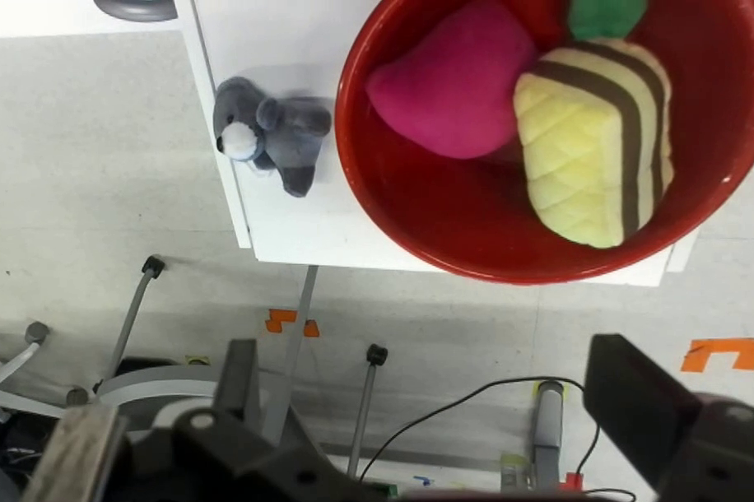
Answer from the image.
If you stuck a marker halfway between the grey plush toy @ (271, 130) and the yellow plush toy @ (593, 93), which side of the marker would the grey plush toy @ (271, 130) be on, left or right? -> left
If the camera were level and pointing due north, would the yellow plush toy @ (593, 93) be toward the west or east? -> east
